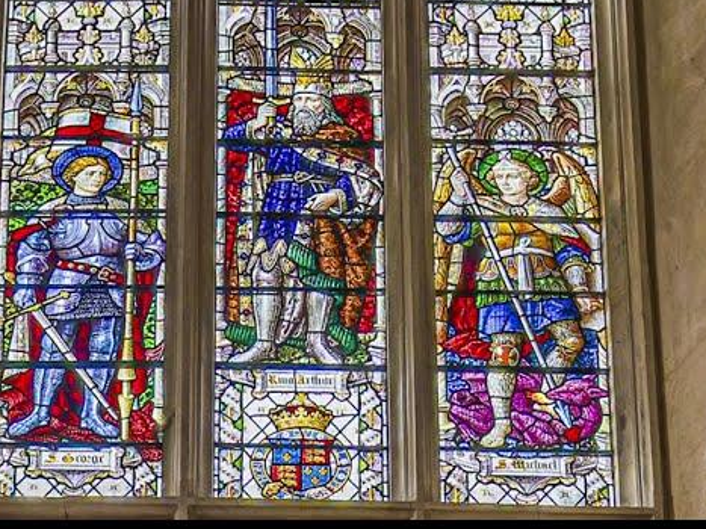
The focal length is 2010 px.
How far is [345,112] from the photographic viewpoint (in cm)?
738

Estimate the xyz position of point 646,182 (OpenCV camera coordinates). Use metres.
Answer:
(1.06, -0.30, 7.28)

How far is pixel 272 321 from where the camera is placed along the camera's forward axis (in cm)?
706

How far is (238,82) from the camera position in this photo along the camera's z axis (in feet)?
24.2

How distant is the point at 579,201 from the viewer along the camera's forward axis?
24.0 ft

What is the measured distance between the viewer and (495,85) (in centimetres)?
747

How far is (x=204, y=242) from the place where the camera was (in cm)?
712

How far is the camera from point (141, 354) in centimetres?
701

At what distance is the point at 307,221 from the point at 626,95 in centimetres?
127

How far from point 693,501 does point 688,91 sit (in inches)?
55.3

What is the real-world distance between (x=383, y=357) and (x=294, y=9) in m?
1.40

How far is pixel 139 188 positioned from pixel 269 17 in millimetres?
840

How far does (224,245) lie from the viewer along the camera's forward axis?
7152 mm

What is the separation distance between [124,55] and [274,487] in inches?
67.6

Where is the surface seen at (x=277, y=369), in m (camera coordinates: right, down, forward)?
(-0.26, 0.37, 7.00)

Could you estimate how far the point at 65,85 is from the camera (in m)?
7.35

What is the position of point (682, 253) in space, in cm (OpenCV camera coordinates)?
(113, -4, 692)

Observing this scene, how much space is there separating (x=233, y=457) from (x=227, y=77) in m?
1.43
